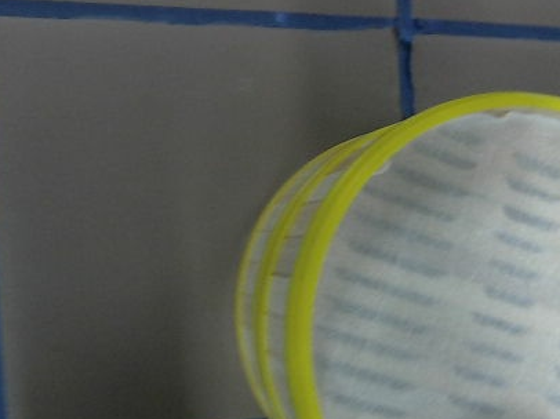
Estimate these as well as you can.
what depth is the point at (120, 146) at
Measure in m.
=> The camera is 0.352 meters from the point at (120, 146).
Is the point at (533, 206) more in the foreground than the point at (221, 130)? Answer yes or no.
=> Yes.
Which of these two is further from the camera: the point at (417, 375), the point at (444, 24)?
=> It's the point at (444, 24).
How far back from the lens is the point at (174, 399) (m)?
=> Looks like 0.352 meters.
